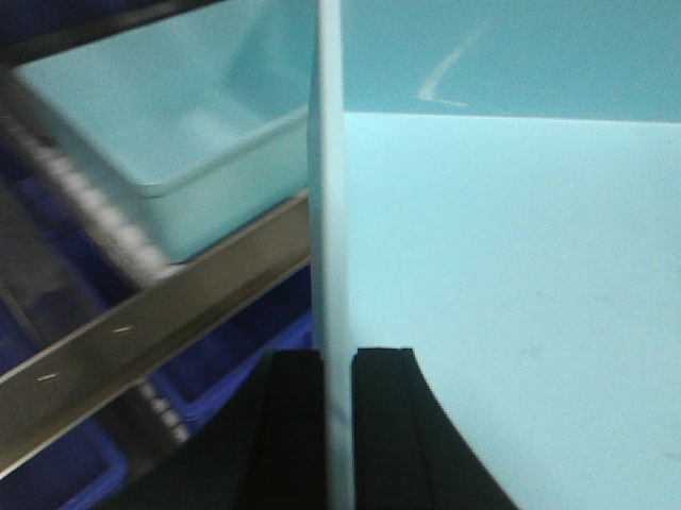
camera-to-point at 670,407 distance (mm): 187
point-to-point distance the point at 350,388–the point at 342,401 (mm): 5
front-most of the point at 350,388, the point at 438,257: point at 350,388
